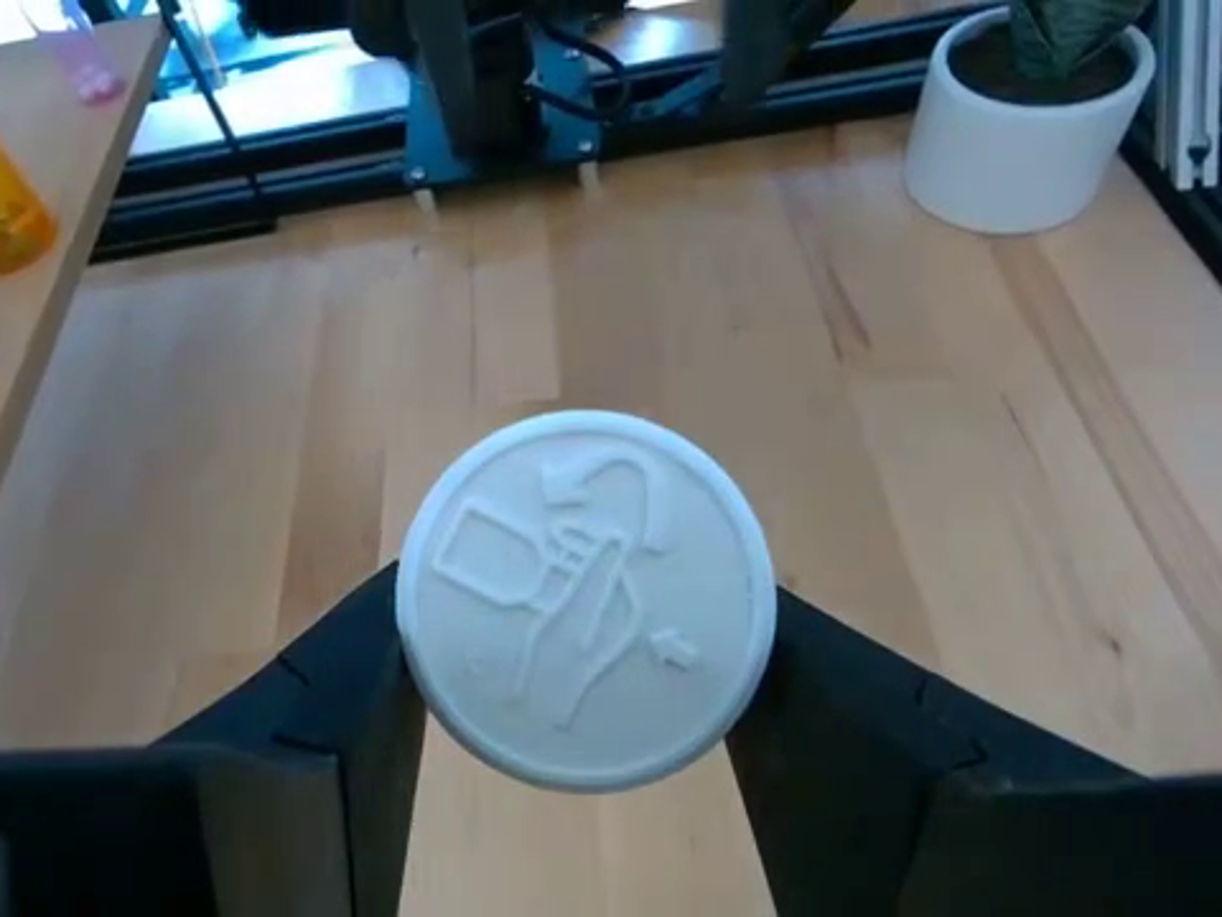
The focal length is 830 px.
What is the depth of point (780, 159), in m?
0.502
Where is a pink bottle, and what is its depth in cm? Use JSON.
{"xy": [98, 75], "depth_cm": 37.6}
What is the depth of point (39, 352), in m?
0.300
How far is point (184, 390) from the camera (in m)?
0.473
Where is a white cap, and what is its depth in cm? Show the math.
Position in the image: (584, 587)
Opposite edges: (398, 602), (775, 602)
Size in pixels = 775 - 398 = 377 px
Real size ≈ 3.8 cm
Depth = focal length · real size / size in pixels = 830 · 3.8 / 377 = 8.4 cm
